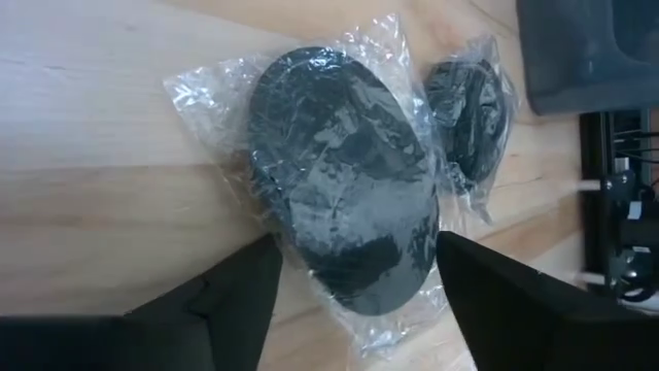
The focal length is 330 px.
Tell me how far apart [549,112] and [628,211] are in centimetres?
19.0

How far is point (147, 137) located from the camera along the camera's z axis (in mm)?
85

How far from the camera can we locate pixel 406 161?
0.356 feet

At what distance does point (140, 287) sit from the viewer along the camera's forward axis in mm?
82

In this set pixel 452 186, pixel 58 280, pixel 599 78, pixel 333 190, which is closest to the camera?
pixel 58 280

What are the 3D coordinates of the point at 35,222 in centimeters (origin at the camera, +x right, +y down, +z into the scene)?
(-6.3, 0.7, 7.0)

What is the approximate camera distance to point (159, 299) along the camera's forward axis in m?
0.06

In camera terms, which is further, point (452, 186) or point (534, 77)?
point (534, 77)

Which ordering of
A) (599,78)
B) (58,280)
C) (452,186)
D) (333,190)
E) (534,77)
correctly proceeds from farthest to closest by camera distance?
(534,77), (599,78), (452,186), (333,190), (58,280)

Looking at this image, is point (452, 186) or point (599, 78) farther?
point (599, 78)

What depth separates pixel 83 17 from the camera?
76 millimetres

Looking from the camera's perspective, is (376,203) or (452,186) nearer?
(376,203)

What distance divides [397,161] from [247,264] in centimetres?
5.6

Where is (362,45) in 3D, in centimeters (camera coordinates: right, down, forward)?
(1.3, -5.8, 13.4)

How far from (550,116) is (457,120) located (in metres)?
0.20

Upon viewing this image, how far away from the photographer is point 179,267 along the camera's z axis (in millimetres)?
89

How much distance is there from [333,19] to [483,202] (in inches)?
5.54

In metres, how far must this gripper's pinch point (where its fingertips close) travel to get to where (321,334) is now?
0.04

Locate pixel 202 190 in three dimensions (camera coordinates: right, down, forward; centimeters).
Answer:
(-3.6, 0.0, 9.3)

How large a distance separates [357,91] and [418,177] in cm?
3.5

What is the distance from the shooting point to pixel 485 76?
0.18 metres

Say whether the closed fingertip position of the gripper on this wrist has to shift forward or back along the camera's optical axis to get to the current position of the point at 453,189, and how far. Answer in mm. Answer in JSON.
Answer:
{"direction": "forward", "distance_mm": 66}

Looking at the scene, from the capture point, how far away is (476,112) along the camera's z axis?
173 millimetres

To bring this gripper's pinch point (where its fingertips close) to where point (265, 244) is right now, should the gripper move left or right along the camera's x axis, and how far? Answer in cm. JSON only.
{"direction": "left", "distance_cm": 2.9}

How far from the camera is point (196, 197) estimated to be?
0.09 m

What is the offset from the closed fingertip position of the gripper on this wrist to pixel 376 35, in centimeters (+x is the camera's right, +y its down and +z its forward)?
(0.9, -8.4, 3.2)

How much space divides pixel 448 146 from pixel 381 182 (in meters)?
0.08
